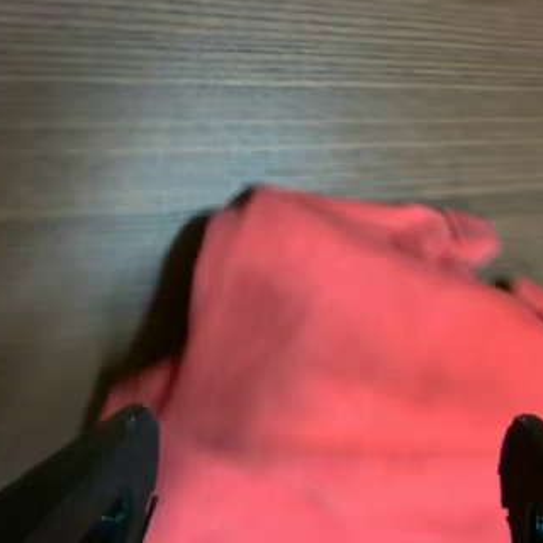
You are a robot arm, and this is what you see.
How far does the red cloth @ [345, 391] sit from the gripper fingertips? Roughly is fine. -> Estimated at 10cm.
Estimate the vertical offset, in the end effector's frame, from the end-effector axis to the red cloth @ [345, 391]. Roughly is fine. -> Go 6cm down.
